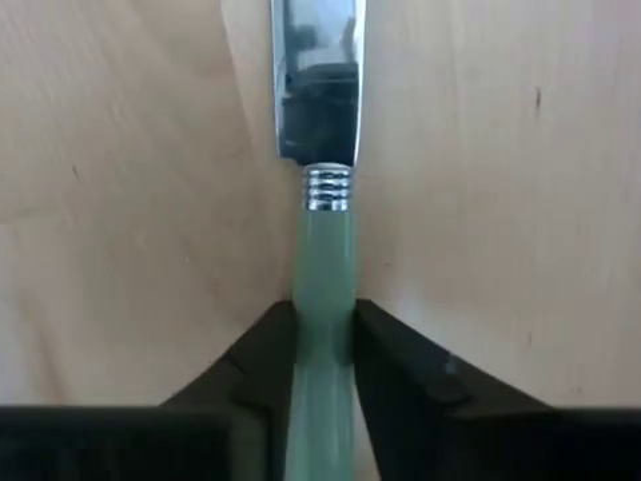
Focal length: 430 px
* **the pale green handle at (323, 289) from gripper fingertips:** 2.1cm.
